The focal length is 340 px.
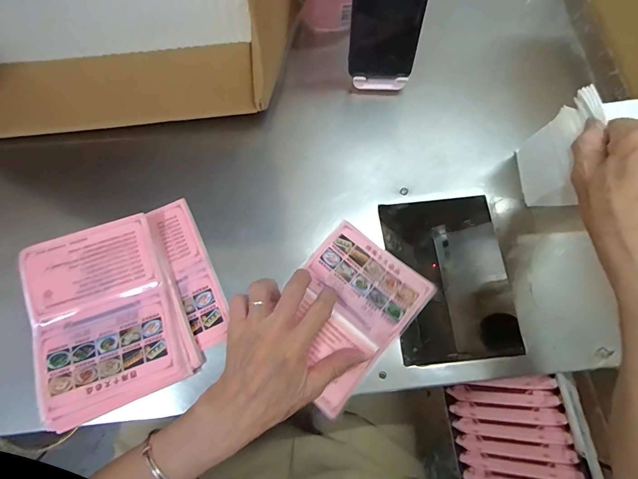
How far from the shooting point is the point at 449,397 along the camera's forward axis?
42.3 cm

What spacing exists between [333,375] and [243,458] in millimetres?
276

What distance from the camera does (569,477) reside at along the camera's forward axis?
33.9 cm

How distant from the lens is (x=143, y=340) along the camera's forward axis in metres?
0.322

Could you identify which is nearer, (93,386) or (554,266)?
(93,386)

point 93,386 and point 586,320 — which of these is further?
point 586,320

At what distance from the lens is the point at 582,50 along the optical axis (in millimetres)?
442

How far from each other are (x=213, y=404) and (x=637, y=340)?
12.63 inches

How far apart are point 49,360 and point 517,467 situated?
485 mm

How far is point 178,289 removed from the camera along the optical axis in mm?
351

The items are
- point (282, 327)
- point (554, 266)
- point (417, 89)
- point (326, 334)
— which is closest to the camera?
point (282, 327)

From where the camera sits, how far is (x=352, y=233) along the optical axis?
37.6cm

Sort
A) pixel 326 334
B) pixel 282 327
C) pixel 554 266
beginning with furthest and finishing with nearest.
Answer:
pixel 554 266, pixel 326 334, pixel 282 327

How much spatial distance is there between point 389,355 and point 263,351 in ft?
0.425

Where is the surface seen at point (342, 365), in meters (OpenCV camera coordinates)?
(0.021, 0.113, 0.305)

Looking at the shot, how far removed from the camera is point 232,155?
17.27 inches

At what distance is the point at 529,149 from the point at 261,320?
13.16 inches

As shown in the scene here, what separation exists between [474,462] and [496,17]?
0.567 metres

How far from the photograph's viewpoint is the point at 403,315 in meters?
0.346

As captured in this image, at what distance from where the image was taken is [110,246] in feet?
1.140

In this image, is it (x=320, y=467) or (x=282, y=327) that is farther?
(x=320, y=467)

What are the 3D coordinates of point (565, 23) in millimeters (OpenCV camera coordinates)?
(331, -289, 456)

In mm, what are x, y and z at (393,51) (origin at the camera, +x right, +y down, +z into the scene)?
(87, -216, 392)
